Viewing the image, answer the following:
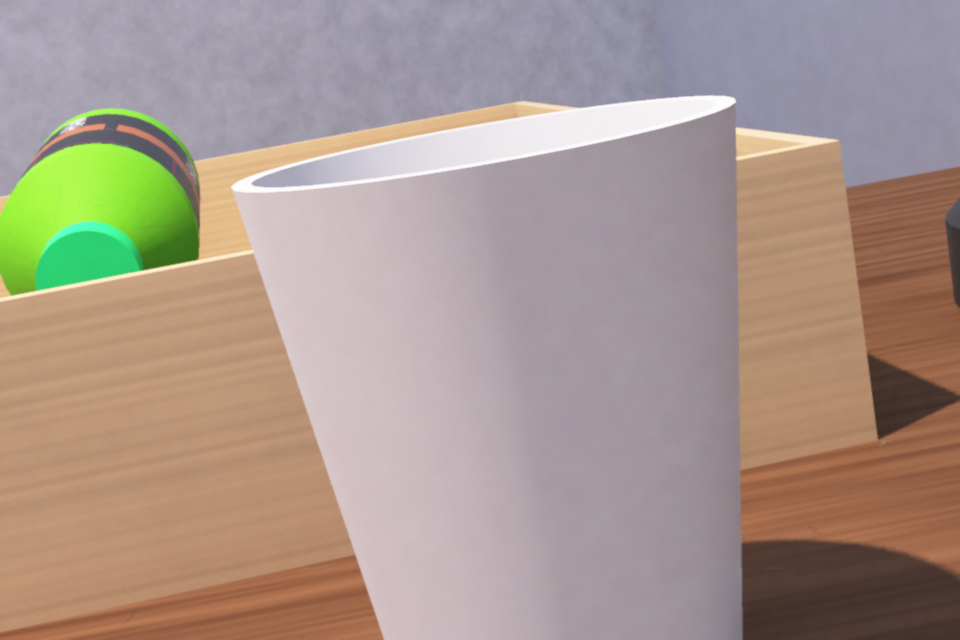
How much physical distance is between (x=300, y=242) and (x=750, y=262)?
0.559 feet

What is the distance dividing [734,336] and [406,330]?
0.184 ft

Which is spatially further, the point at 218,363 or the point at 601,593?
the point at 218,363

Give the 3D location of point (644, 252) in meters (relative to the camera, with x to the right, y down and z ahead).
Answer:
(0.024, -0.010, 0.222)

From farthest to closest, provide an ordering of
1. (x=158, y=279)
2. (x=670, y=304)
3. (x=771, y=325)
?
(x=771, y=325) > (x=158, y=279) > (x=670, y=304)

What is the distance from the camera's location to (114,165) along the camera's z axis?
480mm

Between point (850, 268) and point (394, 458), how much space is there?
0.179 metres

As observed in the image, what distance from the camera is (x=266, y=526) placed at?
0.362 m

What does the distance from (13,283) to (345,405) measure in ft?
0.915

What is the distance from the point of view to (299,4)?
381.8 cm

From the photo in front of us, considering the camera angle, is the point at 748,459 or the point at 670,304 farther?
the point at 748,459

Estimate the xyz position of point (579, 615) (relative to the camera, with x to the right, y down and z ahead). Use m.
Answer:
(0.015, 0.045, 0.234)

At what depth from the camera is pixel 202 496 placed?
359mm

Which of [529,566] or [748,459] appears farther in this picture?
[748,459]

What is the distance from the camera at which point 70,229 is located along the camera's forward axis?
0.451 m

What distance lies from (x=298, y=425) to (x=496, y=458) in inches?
5.55

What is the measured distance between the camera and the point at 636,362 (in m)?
0.226

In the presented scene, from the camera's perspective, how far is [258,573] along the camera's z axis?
1.194ft

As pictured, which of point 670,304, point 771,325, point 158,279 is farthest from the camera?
point 771,325

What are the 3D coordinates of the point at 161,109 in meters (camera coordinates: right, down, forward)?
(-0.754, -0.498, 3.675)

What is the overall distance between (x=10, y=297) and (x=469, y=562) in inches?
6.31

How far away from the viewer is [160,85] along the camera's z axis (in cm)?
366.9

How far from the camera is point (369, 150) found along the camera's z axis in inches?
11.18
